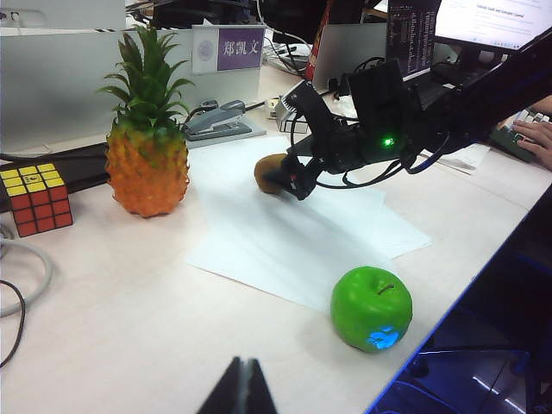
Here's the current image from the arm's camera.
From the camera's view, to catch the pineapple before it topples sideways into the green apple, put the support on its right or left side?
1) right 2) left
1
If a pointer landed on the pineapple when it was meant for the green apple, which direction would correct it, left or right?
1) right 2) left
1
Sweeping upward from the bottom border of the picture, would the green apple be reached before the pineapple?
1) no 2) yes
2
